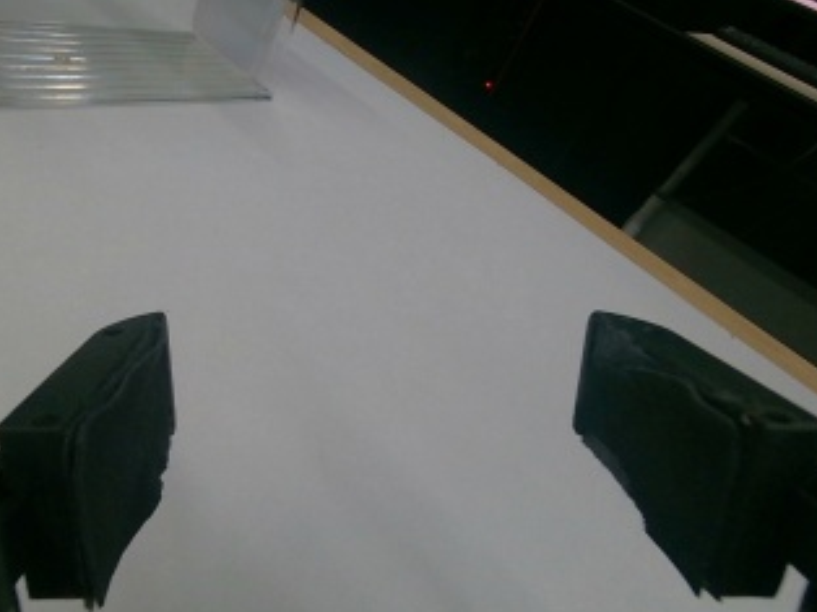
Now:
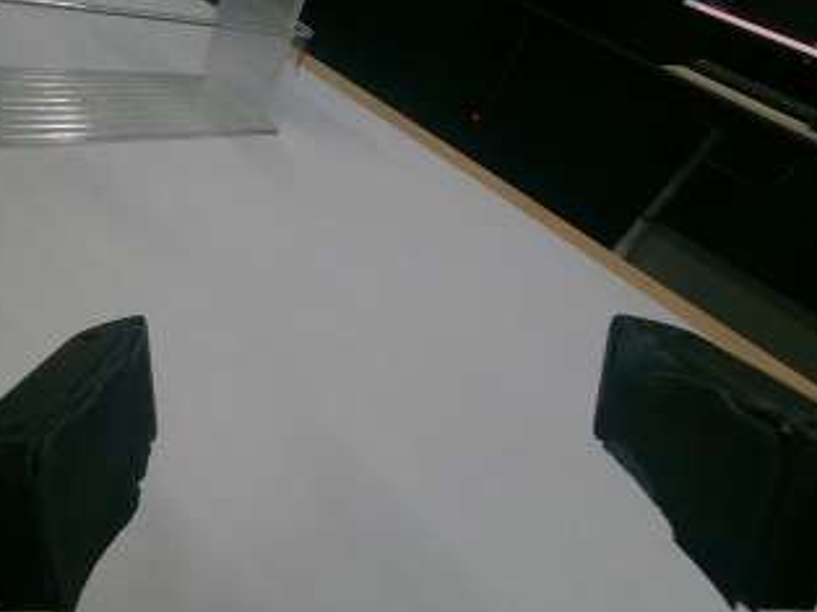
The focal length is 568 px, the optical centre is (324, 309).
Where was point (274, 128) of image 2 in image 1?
[267, 94]
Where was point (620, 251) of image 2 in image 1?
[631, 230]
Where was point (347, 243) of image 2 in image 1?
[341, 224]
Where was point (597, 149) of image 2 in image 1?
[612, 121]
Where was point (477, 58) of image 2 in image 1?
[491, 22]
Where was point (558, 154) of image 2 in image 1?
[571, 126]
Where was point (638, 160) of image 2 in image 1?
[655, 133]
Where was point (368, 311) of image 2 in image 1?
[361, 302]
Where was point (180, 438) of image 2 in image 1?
hidden
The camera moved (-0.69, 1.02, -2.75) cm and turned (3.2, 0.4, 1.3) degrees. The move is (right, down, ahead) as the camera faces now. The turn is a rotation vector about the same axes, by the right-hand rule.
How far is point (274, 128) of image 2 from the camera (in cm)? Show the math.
Same point in image 1: (267, 94)
Lens distortion: small
Without the rotation = (267, 94) rotated by (-3.2, -0.4, -1.3) degrees = (260, 131)
Shift in x = 260 − 274 = -14 px
Pixels from centre = 260 − 324 = -64 px
Depth = (focal length × move right − pixels from centre × move ahead) ÷ shift = (568 × (-0.69) − (-64) × (-2.75)) ÷ (-14) = (-391.92 − 176) ÷ (-14) = -567.92 ÷ (-14) = 40.6 cm
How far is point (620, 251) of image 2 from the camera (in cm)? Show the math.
Same point in image 1: (631, 230)
Lens distortion: small
Without the rotation = (631, 230) rotated by (-3.2, -0.4, -1.3) degrees = (622, 256)
Shift in y = 256 − 251 = 5 px, too small to triangulate
Depth ≈ 154.8 cm
